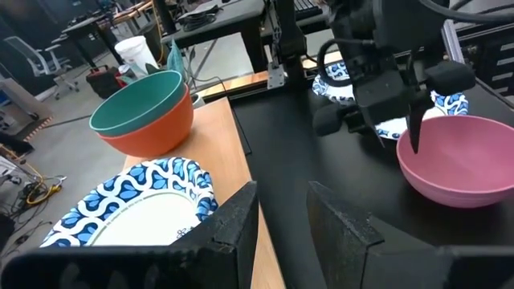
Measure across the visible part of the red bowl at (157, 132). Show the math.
Actual size ≈ 12.0 cm
Edges: (119, 150), (192, 111)
Apparent size = √((192 - 119)² + (150 - 111)²) = 83 px
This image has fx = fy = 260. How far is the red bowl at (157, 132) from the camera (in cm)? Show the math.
Distance = focal length · actual size / apparent size = 260 · 12.0 / 83 = 37.6 cm
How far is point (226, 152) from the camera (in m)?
0.37
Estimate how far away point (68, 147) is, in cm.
307.4
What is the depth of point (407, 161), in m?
0.38
